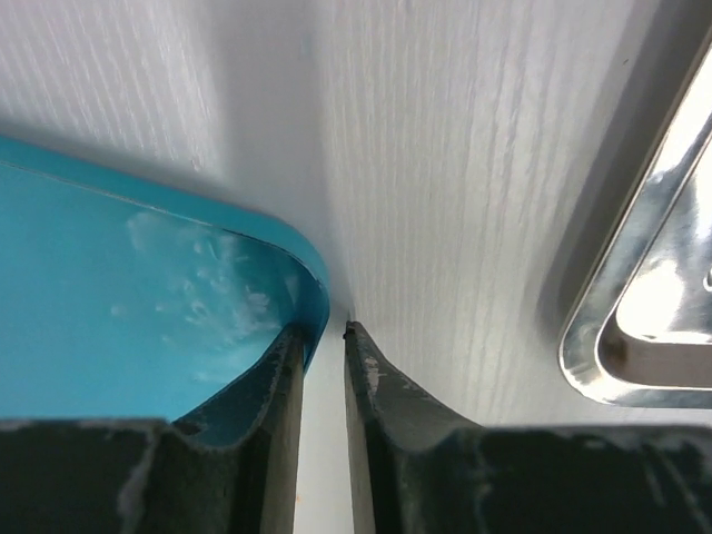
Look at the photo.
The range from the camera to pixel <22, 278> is 0.128 m.
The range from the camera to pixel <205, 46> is 0.099 m.
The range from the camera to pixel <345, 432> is 0.190 m.
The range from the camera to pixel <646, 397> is 0.161 m.
